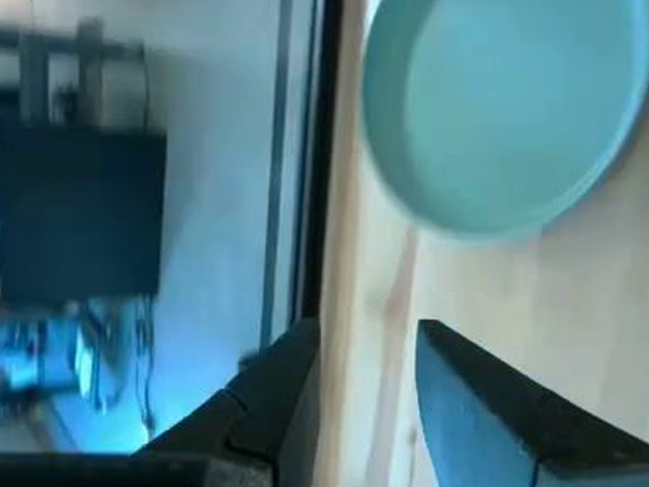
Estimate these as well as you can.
At what distance from the camera does the point at (163, 106) appear? Tell me briefly.
2.82m from the camera.
At what distance from the camera does the point at (591, 194) appear? Tell me briefly.
0.29m from the camera.
At what distance from the camera does the point at (173, 190) appear? Tell me briefly.
2.79m from the camera.
At what distance from the camera does the point at (641, 358) appear? Tell me briefly.
0.27m from the camera.
At what distance from the camera does the point at (102, 7) appear? Tell me briefly.
3.45m from the camera.
At what distance from the camera does the point at (623, 45) appear? Tell me briefly.
0.27m from the camera.
What's the camera depth reading for the point at (113, 45)? Tell me briefly.
I'd say 3.01m.
